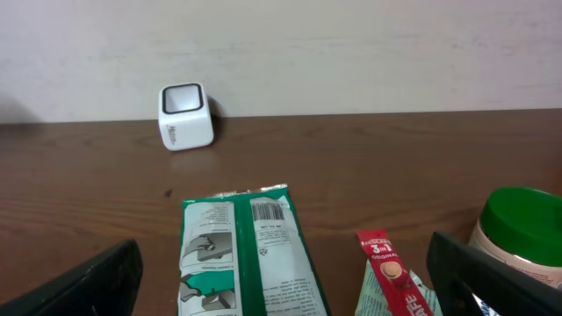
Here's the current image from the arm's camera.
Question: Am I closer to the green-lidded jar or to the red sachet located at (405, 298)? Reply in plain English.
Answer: Of the green-lidded jar and the red sachet, the one the claw is nearest to is the red sachet.

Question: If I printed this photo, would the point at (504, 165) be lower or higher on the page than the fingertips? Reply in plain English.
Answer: In the photo, the point at (504, 165) appears higher than the fingertips.

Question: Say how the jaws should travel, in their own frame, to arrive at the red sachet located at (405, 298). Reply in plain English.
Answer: In the end effector's frame, the offset from the fingertips to the red sachet located at (405, 298) is 3.8 inches to the right, 4.7 inches down and 3.3 inches forward.

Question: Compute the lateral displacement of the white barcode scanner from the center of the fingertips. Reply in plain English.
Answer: The lateral offset of the white barcode scanner from the gripper fingertips is 6.5 inches to the left.

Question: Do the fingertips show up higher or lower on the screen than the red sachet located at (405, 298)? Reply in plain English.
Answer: The fingertips are higher in the image.

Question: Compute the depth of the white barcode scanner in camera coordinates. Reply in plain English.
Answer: From the lens, the white barcode scanner is about 19.3 inches away.

